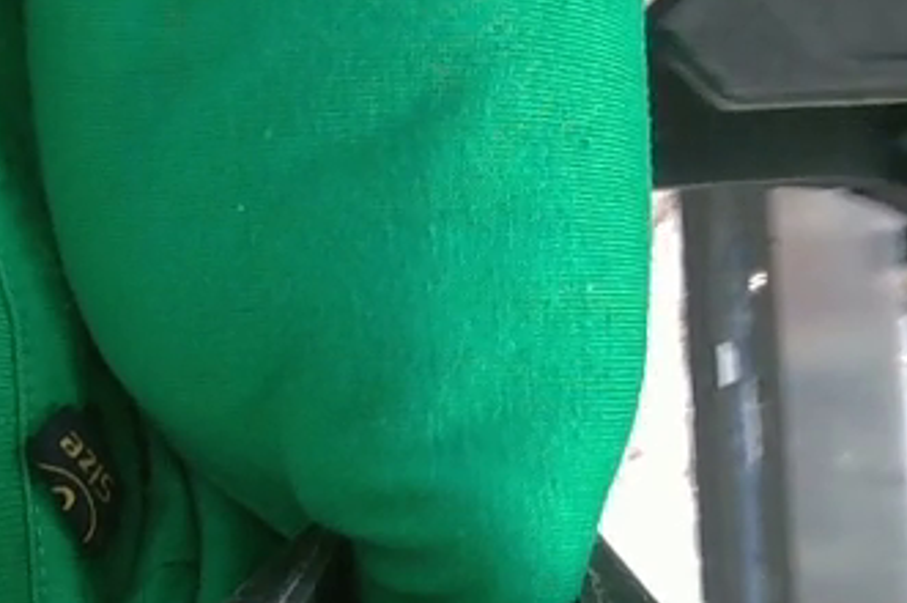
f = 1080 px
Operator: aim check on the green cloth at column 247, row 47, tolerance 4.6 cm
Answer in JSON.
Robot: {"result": false}
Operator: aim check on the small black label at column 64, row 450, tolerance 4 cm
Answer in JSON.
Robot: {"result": false}
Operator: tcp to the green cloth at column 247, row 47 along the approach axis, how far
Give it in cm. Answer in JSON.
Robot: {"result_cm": 1.6}
